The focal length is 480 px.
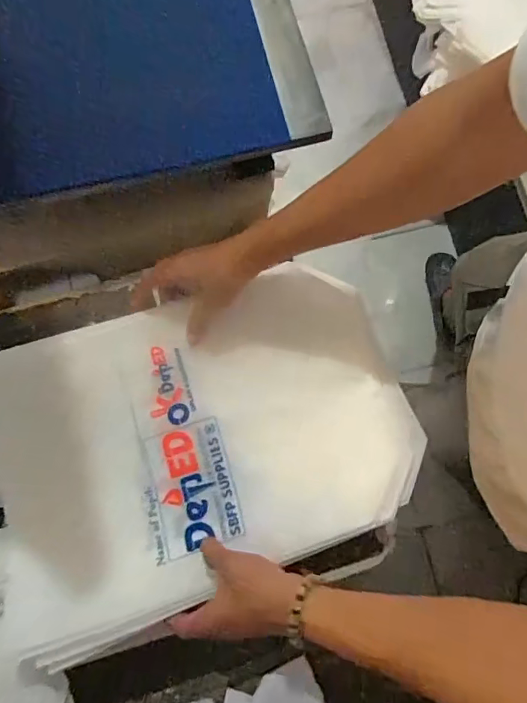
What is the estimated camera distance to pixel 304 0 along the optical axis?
156.6 cm

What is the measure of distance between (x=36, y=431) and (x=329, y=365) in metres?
0.332

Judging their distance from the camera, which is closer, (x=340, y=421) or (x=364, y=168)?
(x=364, y=168)

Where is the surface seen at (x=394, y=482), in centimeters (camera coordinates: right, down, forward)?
(14.1, 13.6, 51.9)

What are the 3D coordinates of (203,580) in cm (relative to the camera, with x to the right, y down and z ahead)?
(-5.8, 22.5, 51.2)

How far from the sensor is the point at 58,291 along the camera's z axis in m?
0.595

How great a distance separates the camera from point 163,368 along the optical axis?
1.836 ft

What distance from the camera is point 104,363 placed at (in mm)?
555

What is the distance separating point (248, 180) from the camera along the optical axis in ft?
1.978

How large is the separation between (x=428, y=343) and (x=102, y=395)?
95.8 cm

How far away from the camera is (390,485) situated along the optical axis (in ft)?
1.697

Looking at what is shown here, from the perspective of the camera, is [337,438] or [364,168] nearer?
[364,168]

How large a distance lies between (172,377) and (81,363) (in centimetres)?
10.2

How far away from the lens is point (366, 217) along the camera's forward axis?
0.408m

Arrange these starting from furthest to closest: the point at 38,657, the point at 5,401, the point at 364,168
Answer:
the point at 5,401 > the point at 38,657 > the point at 364,168

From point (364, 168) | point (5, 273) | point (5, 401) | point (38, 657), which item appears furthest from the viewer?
point (5, 273)

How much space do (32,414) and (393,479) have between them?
0.398 m

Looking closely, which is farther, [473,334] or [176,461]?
[473,334]

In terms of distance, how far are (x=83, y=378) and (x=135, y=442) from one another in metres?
0.091

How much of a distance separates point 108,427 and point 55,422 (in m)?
0.057

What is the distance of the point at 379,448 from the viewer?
1.748ft

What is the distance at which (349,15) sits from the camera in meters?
1.294

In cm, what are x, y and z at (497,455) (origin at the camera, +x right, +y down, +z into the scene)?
(24.1, 10.4, 49.1)
